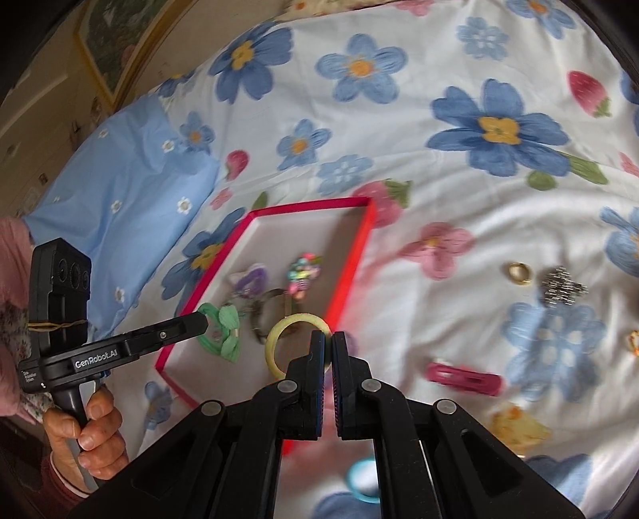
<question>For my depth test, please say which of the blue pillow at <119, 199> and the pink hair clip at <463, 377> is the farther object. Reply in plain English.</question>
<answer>Of the two, the blue pillow at <119, 199> and the pink hair clip at <463, 377>, the farther is the blue pillow.</answer>
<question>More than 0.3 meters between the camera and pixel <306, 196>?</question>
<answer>yes</answer>
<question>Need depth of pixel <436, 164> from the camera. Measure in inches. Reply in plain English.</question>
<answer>From the viewpoint of this photo, pixel <436, 164> is 12.8 inches away.</answer>
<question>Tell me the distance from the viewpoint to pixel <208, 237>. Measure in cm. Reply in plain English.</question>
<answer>Relative to the camera, pixel <208, 237> sits at a depth of 51.6 centimeters.</answer>
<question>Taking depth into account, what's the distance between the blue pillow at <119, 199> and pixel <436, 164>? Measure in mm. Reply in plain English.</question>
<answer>The vector from the blue pillow at <119, 199> to pixel <436, 164> has a length of 916 millimeters.</answer>
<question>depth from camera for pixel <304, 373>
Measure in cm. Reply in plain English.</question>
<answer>The z-distance from the camera to pixel <304, 373> is 9.1 centimeters.</answer>
